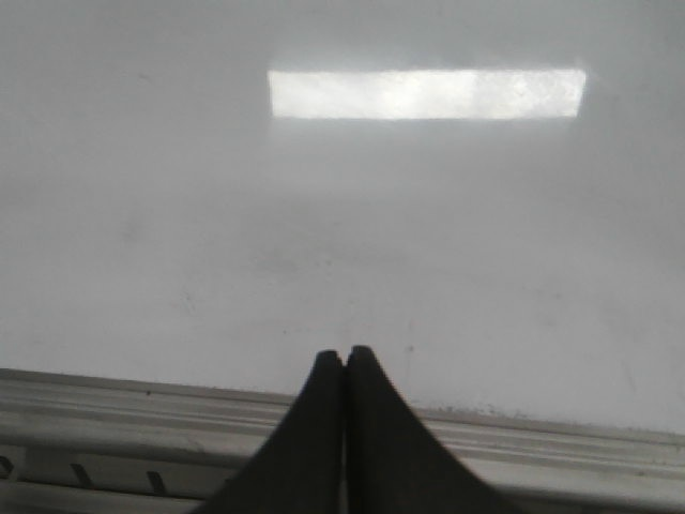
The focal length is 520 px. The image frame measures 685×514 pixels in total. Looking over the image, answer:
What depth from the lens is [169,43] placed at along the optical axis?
0.597 feet

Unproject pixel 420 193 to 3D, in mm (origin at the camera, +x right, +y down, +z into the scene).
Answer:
(24, -17, 175)

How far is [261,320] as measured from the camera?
168 millimetres

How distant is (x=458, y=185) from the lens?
0.175 metres

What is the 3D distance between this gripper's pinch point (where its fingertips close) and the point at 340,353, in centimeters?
4.9

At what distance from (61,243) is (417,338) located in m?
0.120

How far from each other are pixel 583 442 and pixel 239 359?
0.376 ft

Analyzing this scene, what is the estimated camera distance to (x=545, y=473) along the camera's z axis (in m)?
0.169

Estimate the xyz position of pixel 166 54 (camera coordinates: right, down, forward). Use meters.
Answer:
(-0.062, -0.066, 0.181)

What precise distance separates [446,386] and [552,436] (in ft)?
0.130

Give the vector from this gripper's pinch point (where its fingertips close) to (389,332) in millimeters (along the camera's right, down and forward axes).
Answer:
(13, -4, 50)

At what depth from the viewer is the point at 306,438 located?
0.078m

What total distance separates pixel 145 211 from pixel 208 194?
0.84 inches

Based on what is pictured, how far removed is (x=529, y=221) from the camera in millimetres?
173

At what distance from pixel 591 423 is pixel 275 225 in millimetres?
118

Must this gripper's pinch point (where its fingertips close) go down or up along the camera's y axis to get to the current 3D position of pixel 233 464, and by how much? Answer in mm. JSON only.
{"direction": "down", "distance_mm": 37}

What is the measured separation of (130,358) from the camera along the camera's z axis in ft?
0.549

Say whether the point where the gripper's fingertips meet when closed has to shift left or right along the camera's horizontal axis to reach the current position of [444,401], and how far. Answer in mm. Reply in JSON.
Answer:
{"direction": "right", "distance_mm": 30}

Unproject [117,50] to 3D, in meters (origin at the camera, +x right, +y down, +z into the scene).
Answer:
(-0.079, -0.067, 0.182)

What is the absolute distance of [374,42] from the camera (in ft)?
0.596

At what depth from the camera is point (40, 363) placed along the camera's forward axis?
0.168m
